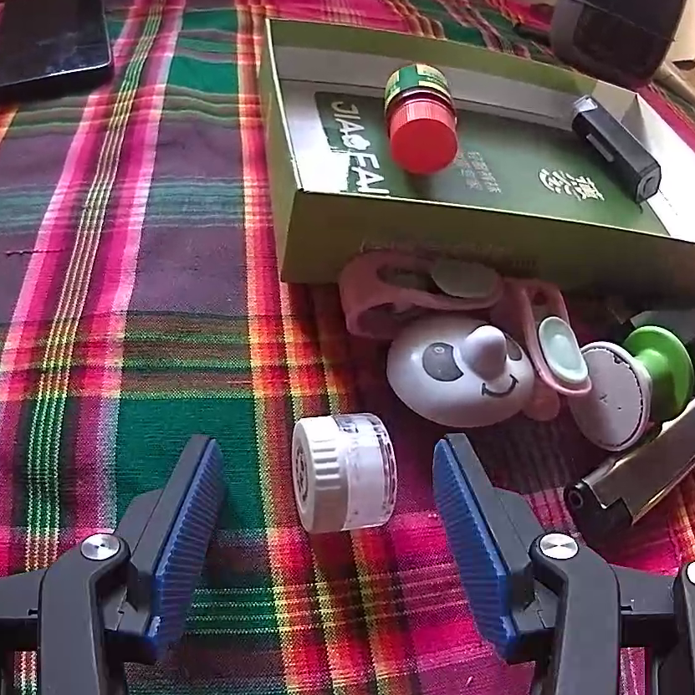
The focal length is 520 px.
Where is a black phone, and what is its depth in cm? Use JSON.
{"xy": [53, 45], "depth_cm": 23.1}
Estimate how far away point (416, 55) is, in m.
0.244
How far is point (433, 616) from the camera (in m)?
0.109
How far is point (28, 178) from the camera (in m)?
0.178
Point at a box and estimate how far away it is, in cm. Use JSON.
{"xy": [508, 166], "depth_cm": 23.2}
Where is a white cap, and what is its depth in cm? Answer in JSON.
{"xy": [341, 457], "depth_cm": 10.5}
